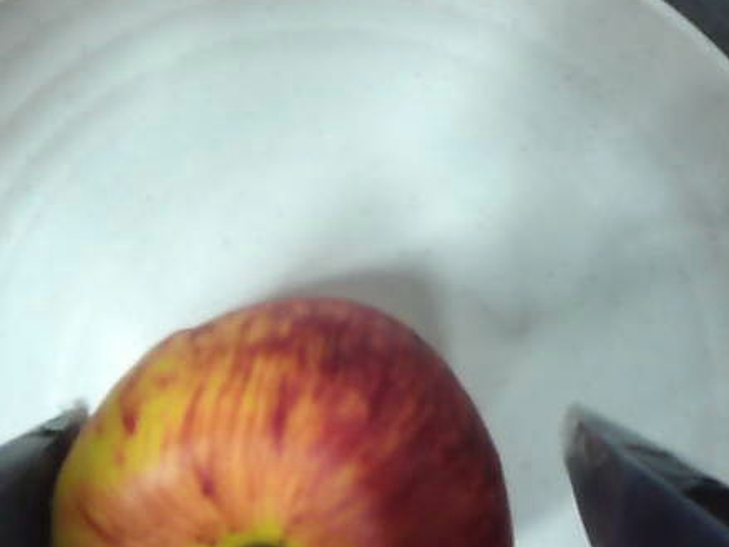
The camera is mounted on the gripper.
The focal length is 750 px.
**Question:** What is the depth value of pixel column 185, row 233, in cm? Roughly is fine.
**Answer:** 15 centimetres

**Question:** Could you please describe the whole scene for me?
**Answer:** A red and yellow apple sits at the bottom of the view on a round, whitish surface that looks like a plate or a shallow bowl. Two dark, pointed gripper fingers come in from the lower left and lower right, on either side of the apple. Soft shadows fall across the pale surface.

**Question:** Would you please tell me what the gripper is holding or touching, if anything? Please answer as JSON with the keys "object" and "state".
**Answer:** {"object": "apple", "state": "The apple is between the fingers, with a visible gap to the right finger, so it does not look firmly gripped; contact on the left is unclear."}

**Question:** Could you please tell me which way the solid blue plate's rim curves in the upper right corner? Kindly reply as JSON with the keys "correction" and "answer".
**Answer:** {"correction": "The dish is whitish, not solid blue.", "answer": "Its rim curves down towards the right edge of the photo."}

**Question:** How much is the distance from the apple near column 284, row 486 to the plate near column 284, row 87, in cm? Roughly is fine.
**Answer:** 9 centimetres

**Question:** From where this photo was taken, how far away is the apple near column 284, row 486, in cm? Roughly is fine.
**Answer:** 9 centimetres

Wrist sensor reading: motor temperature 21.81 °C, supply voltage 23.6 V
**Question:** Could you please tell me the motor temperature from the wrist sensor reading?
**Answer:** It is 21.81 °C.

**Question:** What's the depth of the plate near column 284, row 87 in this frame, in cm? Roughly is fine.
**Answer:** 15 centimetres

